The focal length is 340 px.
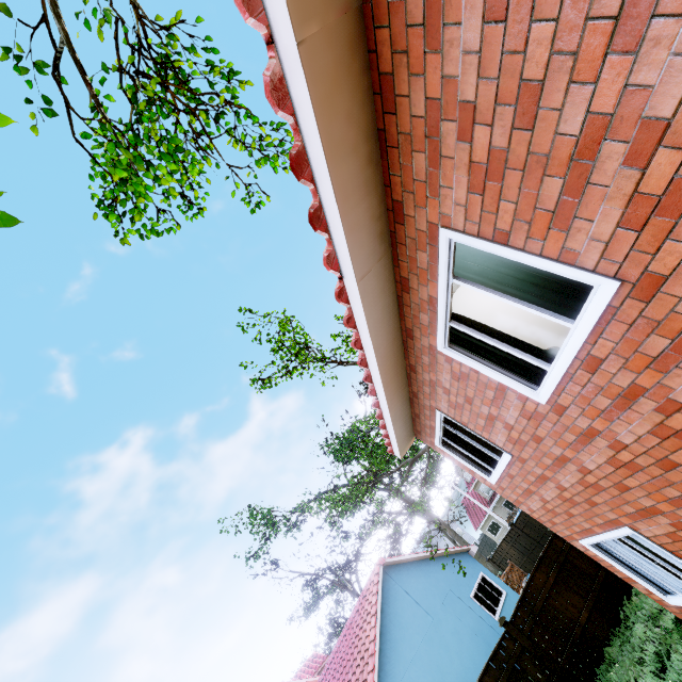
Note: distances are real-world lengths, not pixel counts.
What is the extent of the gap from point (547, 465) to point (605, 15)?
201 inches

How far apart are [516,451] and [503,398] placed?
1.46 m

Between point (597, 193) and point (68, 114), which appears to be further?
point (68, 114)

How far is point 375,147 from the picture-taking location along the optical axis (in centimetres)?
285

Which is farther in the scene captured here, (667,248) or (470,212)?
(470,212)

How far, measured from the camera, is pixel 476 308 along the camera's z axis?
597cm

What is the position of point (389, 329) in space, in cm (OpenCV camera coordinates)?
(66, -15, 465)

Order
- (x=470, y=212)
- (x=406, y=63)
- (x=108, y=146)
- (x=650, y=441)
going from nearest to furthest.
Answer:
(x=406, y=63), (x=470, y=212), (x=650, y=441), (x=108, y=146)

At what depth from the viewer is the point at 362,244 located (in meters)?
3.32

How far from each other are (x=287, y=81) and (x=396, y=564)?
20.2 m

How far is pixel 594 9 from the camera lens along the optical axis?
5.08 ft

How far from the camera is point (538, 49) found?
1.77 metres

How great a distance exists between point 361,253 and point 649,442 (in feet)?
10.9

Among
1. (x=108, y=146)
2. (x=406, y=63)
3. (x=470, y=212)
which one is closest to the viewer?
(x=406, y=63)

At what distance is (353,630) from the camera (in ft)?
55.0

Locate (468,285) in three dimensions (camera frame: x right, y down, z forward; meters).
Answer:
(1.27, -0.56, 3.39)

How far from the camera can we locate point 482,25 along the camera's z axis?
1853mm

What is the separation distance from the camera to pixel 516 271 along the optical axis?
3.09 metres

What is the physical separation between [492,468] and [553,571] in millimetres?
7044

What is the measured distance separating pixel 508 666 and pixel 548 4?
13947 millimetres

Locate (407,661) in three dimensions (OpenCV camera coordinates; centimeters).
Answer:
(264, 1267, 1349)

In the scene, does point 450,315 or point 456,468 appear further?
point 456,468

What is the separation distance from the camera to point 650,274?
2.20 metres
